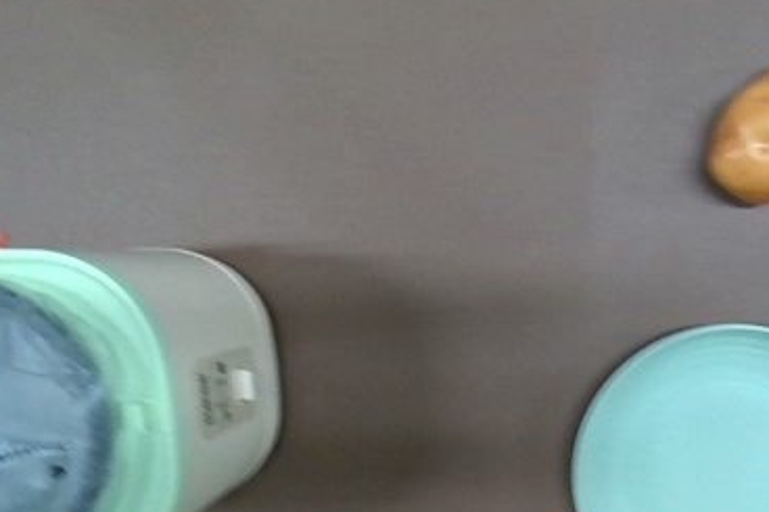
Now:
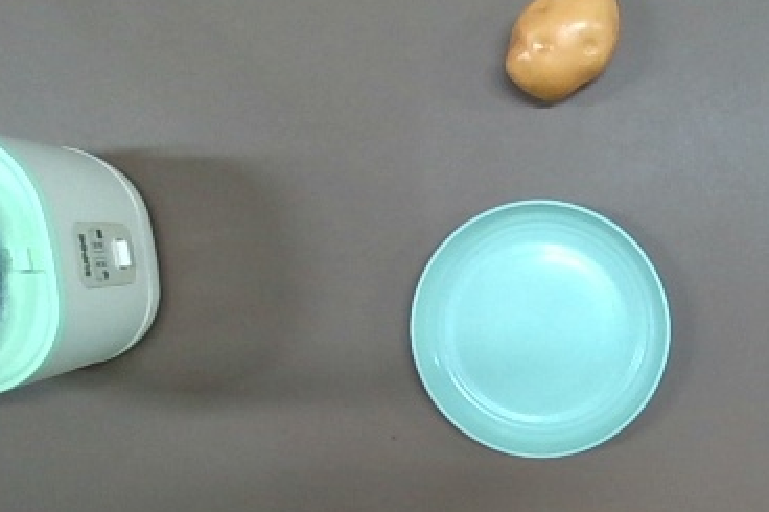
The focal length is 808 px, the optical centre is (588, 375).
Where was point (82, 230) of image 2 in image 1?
[203, 369]
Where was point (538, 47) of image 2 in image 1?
[758, 145]
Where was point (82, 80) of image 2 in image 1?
[202, 163]
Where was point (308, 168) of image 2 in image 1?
[457, 271]
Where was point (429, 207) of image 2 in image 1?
[599, 322]
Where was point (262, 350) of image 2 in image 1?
[393, 479]
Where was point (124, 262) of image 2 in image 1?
[247, 394]
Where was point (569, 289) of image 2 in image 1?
[765, 426]
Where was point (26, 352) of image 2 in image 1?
out of view
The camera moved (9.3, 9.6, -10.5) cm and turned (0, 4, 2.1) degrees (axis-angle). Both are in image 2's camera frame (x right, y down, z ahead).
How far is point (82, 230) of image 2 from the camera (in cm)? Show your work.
In image 1: (203, 369)
Lens distortion: small
With the camera's turn undone = (203, 369) rotated by (0, -4, -2.1) degrees = (131, 384)
Disparity in y = 384 - 230 = 154 px
Pixels from centre = 384 - 375 = 9 px
Depth = (focal length * move down - pixels from centre * move ahead) / disparity = (808 * 9.6 - 9 * (-10.5)) / 154 = (7756.8 - (-94.5)) / 154 = 7851.3 / 154 = 51.0 cm
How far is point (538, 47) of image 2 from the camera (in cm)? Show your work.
In image 1: (758, 145)
Lens distortion: small
With the camera's turn undone = (758, 145) rotated by (0, -4, -2.1) degrees = (691, 143)
Disparity in x = 691 - 538 = 153 px
Pixels from centre = 691 - 588 = 103 px
Depth = (focal length * move right - pixels from centre * move ahead) / disparity = (808 * 9.3 - 103 * (-10.5)) / 153 = (7514.4 - (-1081.5)) / 153 = 8595.9 / 153 = 56.2 cm
